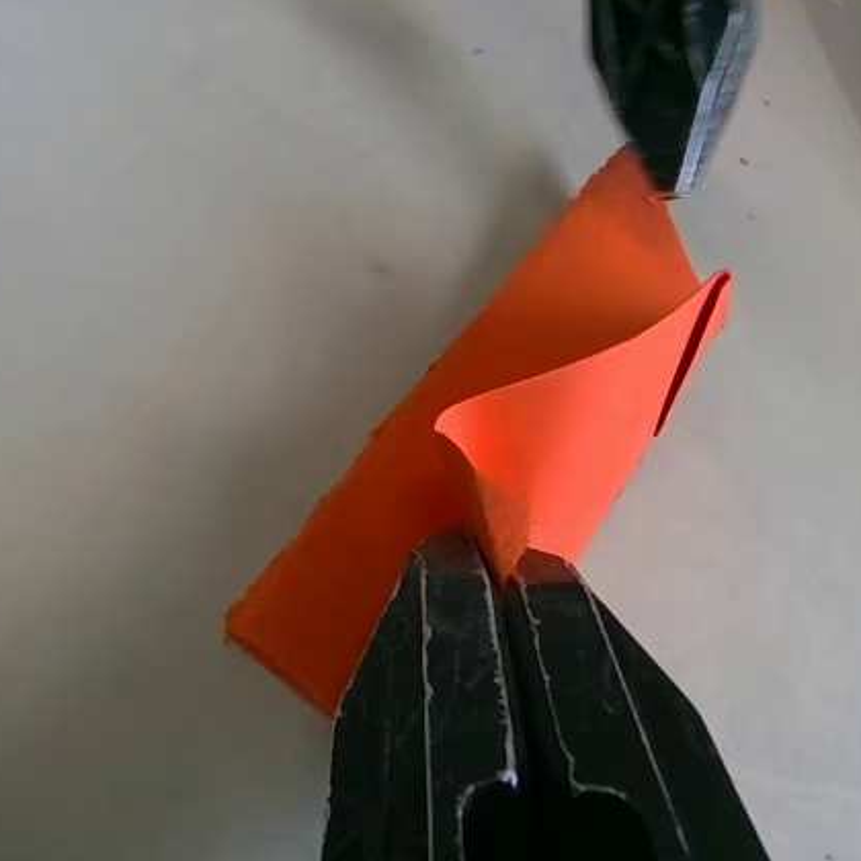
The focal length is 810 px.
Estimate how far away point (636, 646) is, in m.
0.073
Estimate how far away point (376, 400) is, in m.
0.118
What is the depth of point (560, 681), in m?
0.068
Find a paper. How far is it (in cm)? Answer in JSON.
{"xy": [521, 433], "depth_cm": 11.5}
